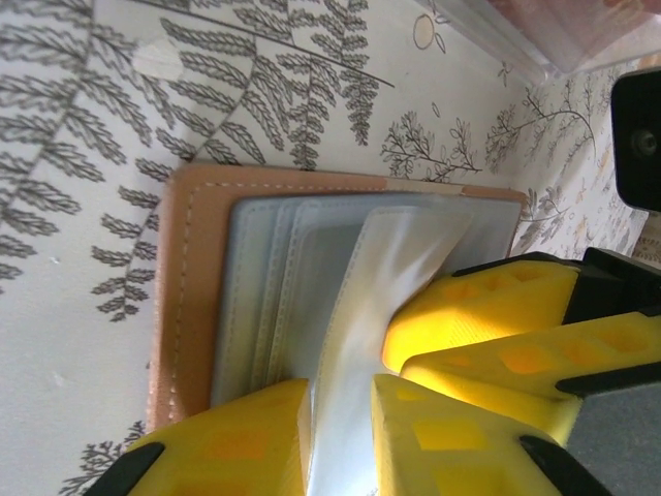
Tell me the distance between the camera and the surface at (x=528, y=248).
Roughly 0.217 m.
How far does the camera sit from the surface at (x=450, y=422)?
Roughly 0.070 m.
The surface at (x=494, y=90) is how far from the card holder at (x=196, y=300)?
Roughly 0.117 m.
